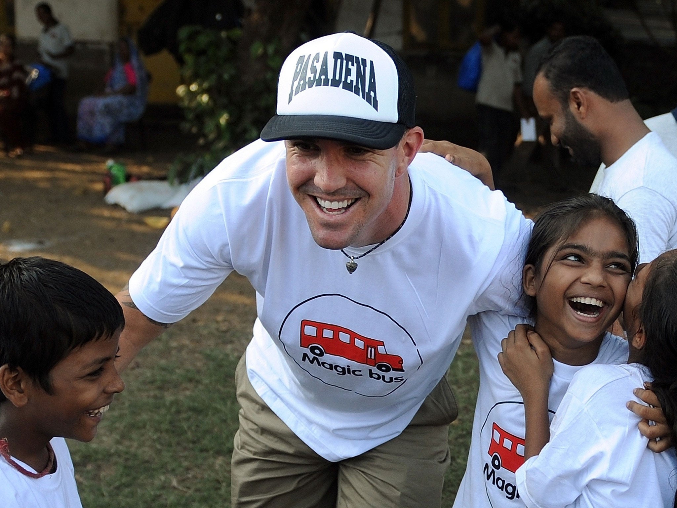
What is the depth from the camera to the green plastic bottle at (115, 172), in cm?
850.8
